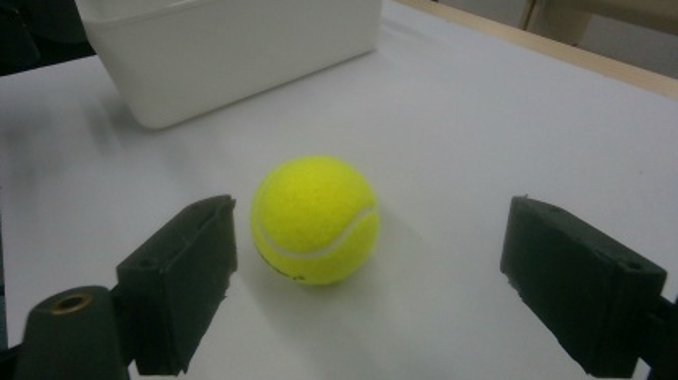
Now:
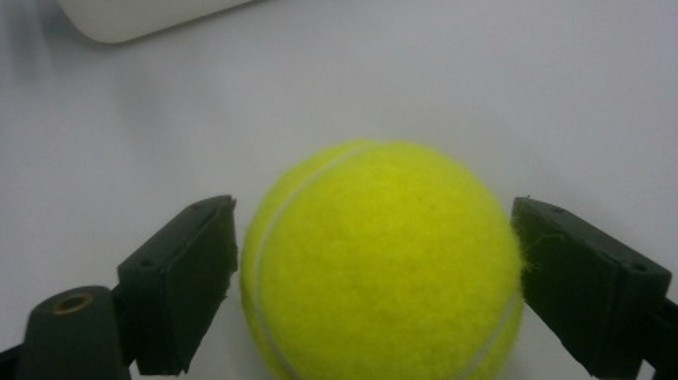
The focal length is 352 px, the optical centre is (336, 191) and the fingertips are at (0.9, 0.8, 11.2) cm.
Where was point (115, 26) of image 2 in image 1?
[162, 117]
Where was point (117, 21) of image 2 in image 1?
[164, 115]
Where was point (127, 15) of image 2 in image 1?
[171, 111]
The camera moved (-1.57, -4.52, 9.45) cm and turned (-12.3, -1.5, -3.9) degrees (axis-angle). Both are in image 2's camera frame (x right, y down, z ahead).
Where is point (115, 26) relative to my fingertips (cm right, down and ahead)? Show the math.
Match in image 1: (162, 117)
Lens distortion: small
With the camera's turn undone = (162, 117) rotated by (12.3, 1.5, 3.9) degrees = (169, 22)
Disparity in x = 169 - 115 = 54 px
Pixels from centre = 169 - 336 = -167 px
Depth = (focal length * move right - pixels from centre * move ahead) / disparity = (352 * (-1.57) - (-167) * 9.45) / 54 = (-552.64 - (-1578.15)) / 54 = 1025.51 / 54 = 19.0 cm
Right of the camera: about -12.0 cm
Down from the camera: about -9.1 cm
From the fingertips = (right, down, depth) - fingertips = (-12.0, -9.1, 19.0) - (0.9, 0.8, 11.2) = (-12.9, -9.9, 7.8) cm
Between the fingers? no
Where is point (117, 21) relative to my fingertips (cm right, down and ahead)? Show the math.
Match in image 1: (164, 115)
Lens distortion: small
With the camera's turn undone = (164, 115) rotated by (12.3, 1.5, 3.9) degrees = (171, 20)
Disparity in x = 171 - 117 = 54 px
Pixels from centre = 171 - 336 = -165 px
Depth = (focal length * move right - pixels from centre * move ahead) / disparity = (352 * (-1.57) - (-165) * 9.45) / 54 = (-552.64 - (-1559.25)) / 54 = 1006.61 / 54 = 18.6 cm
Right of the camera: about -11.7 cm
Down from the camera: about -9.1 cm
From the fingertips = (right, down, depth) - fingertips = (-11.7, -9.1, 18.6) - (0.9, 0.8, 11.2) = (-12.6, -9.9, 7.4) cm
Between the fingers? no
